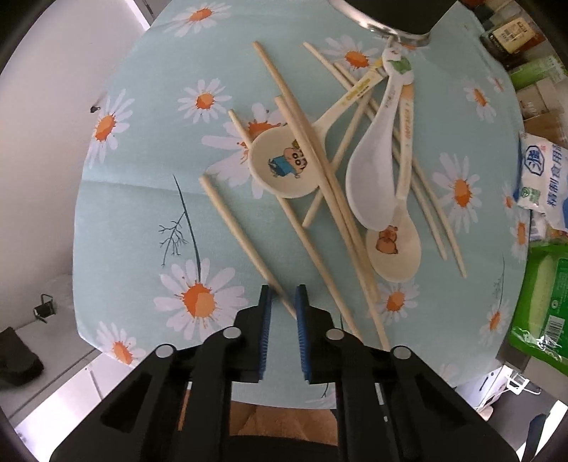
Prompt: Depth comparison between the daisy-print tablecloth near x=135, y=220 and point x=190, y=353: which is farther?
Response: the daisy-print tablecloth near x=135, y=220

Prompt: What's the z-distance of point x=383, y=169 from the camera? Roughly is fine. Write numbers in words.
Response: twelve centimetres

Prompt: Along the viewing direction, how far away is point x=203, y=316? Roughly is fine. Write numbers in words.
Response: thirteen centimetres

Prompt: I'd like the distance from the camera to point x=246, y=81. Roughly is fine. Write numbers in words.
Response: twelve centimetres

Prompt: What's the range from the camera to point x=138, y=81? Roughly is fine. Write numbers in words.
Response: eleven centimetres

